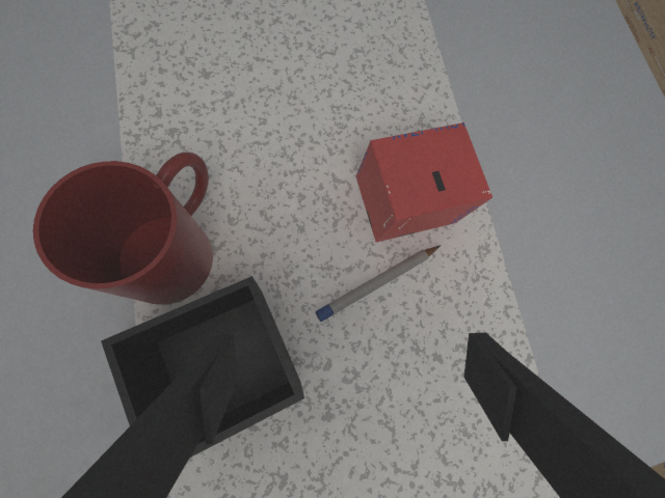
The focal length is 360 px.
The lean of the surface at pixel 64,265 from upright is 0 degrees.
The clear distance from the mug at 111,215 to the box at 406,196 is 5.0 in.
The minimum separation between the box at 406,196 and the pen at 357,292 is 0.7 in.
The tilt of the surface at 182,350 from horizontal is 0 degrees.
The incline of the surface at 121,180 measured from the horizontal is 90 degrees.
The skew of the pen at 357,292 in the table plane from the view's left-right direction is 30 degrees.
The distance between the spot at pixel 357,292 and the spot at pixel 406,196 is 3.6 in.
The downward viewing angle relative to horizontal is 75 degrees.
